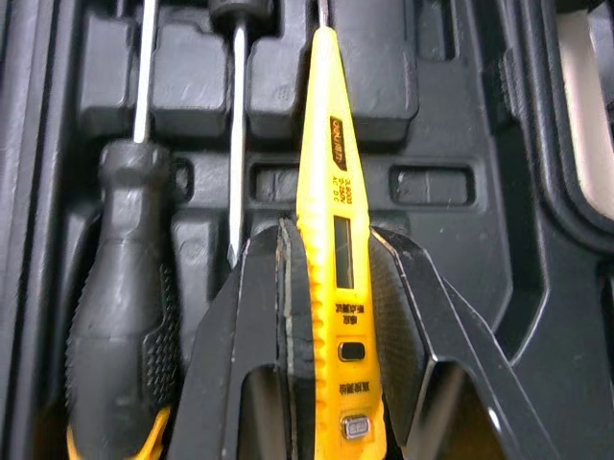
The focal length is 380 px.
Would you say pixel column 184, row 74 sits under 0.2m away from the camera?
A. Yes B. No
A.
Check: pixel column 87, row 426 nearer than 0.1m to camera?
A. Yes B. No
A.
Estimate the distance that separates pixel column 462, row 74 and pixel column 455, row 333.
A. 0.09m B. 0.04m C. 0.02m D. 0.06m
A.
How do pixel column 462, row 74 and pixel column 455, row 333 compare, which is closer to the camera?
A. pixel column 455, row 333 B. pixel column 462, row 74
A.
